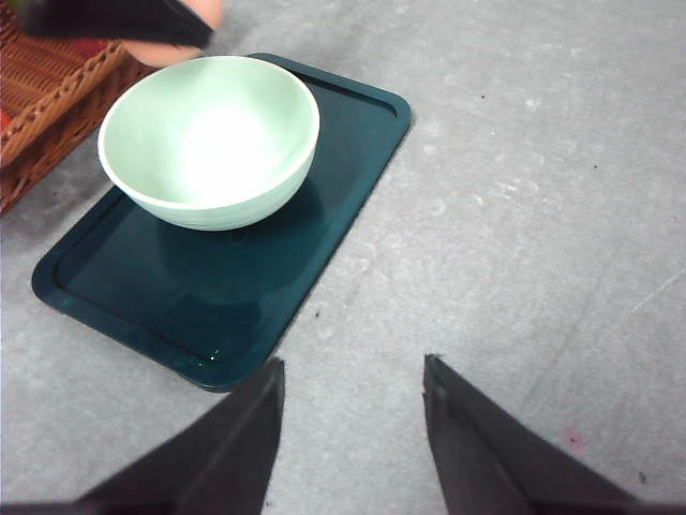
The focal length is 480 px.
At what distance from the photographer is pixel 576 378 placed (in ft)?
0.920

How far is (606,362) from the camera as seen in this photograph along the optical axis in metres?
0.286

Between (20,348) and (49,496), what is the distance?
0.090m

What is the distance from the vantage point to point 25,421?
0.870 feet

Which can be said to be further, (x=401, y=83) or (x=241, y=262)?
(x=401, y=83)

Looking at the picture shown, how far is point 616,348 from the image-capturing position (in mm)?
290

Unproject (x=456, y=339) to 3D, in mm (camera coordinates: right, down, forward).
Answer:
(63, 50, 293)

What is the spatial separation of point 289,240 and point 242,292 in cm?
4.8

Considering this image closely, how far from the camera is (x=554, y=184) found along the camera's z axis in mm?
358

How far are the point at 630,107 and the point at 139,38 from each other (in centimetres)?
37.3

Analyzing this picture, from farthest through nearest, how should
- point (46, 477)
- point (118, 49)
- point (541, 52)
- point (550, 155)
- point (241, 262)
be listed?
point (541, 52) > point (550, 155) > point (118, 49) > point (241, 262) > point (46, 477)

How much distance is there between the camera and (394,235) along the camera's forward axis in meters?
0.333

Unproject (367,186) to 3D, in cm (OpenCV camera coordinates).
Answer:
(1.1, -5.1, 34.9)

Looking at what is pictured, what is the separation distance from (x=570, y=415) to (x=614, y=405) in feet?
0.088

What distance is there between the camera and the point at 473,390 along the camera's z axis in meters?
0.105

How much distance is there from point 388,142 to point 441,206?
6.8cm

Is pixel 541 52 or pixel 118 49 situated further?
pixel 541 52

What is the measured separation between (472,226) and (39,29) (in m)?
0.264

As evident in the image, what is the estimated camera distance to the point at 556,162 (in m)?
0.369

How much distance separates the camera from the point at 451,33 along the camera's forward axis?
0.455 m

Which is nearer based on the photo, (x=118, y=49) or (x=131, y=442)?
(x=131, y=442)

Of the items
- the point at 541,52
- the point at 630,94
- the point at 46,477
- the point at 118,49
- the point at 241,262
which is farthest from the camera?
the point at 541,52

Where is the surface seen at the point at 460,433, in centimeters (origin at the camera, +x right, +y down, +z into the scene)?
(2.0, 3.4, 9.2)
